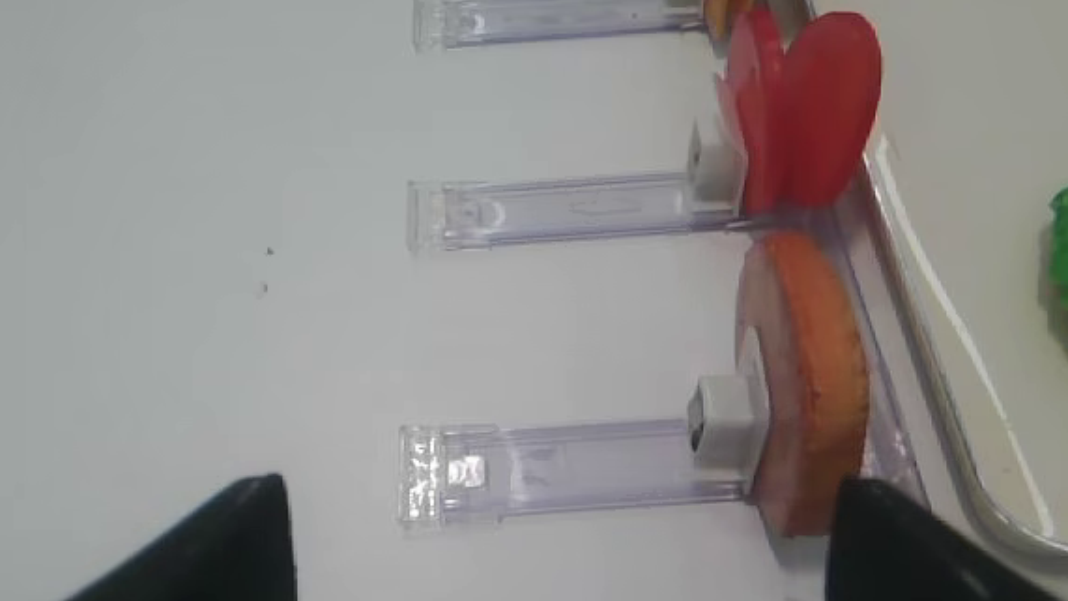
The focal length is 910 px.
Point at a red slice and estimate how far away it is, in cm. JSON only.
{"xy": [833, 79], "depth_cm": 34.4}
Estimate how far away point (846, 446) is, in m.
0.253
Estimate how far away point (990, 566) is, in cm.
9.2
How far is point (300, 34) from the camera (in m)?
0.492
